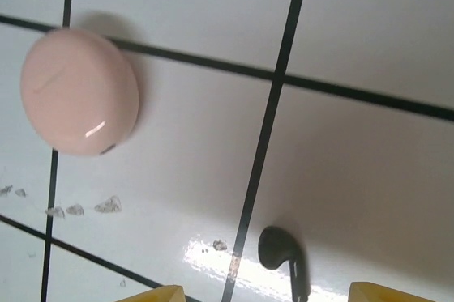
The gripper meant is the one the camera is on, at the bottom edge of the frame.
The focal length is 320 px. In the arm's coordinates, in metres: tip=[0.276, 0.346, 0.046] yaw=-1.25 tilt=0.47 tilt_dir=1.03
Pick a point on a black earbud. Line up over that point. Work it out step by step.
Black earbud: at (278, 247)
Where the gripper would land: (290, 263)
Offset right in the image ≈ -0.004 m
Offset up in the image ≈ 0.007 m
Image right, in the arm's axes = (cos(yaw), sin(yaw)) = (cos(-1.25), sin(-1.25)) = (0.315, -0.949)
Image up, in the arm's axes = (-sin(yaw), cos(yaw)) = (0.949, 0.315)
Move = offset right × image right + offset up × image up = -0.004 × (0.315, -0.949) + 0.007 × (0.949, 0.315) = (0.005, 0.006) m
Goal = tip + move = (0.276, 0.346) + (0.005, 0.006) = (0.281, 0.352) m
Distance to move = √(0.005² + 0.006²) = 0.008 m
Lined up already (within 0.02 m)? 0.008 < 0.02, so yes
